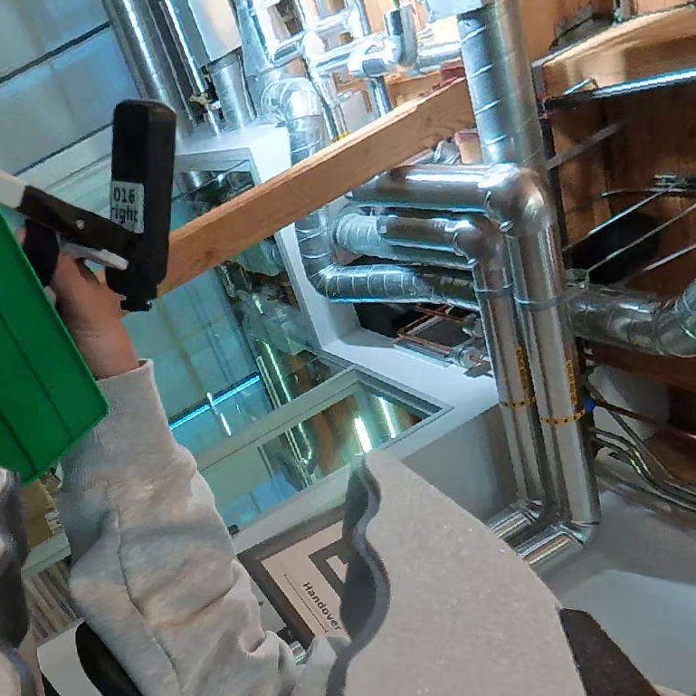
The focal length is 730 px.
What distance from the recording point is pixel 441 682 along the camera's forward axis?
78 mm

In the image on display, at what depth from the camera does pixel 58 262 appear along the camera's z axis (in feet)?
1.419

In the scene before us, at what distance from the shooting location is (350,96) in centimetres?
467.4

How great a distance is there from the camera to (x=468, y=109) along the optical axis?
352.7 cm

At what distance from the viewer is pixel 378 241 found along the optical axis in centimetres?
409.7
